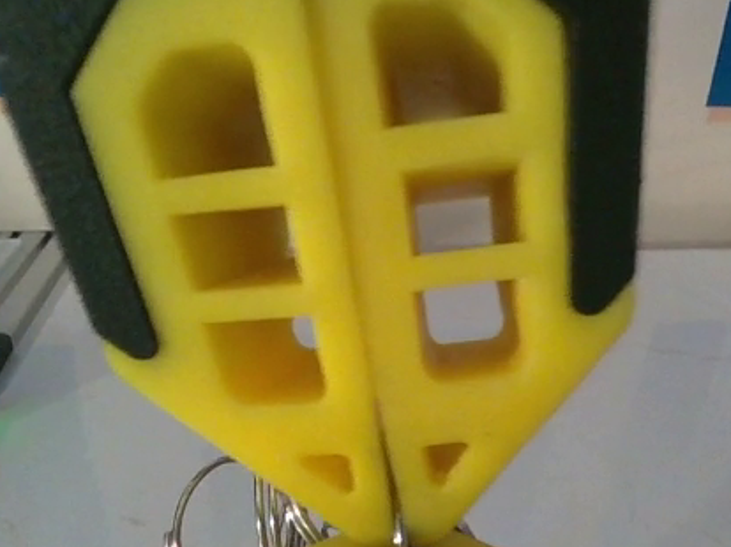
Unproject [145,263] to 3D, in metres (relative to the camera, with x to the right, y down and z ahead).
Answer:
(-0.019, -0.001, 0.063)

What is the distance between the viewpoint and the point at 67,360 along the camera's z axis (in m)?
0.46

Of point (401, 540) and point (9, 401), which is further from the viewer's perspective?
point (9, 401)

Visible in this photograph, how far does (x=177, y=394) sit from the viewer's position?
69 millimetres

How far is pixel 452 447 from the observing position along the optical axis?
0.07 metres

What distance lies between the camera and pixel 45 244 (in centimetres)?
64.6

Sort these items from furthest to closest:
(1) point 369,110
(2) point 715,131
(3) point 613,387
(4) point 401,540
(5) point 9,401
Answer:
(2) point 715,131 → (3) point 613,387 → (5) point 9,401 → (4) point 401,540 → (1) point 369,110

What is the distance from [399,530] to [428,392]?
20 mm

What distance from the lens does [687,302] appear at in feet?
1.88

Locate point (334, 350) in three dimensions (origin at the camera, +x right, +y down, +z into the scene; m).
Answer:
(-0.003, 0.007, 0.065)

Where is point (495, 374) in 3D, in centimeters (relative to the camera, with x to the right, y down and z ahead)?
(1.3, 1.0, 6.6)

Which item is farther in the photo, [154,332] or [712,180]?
[712,180]

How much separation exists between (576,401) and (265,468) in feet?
1.29

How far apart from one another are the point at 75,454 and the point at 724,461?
0.36 m

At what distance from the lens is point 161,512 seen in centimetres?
33.6

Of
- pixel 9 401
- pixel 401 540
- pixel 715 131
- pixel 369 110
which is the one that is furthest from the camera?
pixel 715 131

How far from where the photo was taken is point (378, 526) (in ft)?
0.25

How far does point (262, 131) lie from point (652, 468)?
364 mm

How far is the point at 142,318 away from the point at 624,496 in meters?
0.34

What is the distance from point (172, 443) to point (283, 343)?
0.34 m

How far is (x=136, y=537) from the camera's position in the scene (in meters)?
0.32

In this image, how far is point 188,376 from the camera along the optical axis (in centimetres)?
6.8
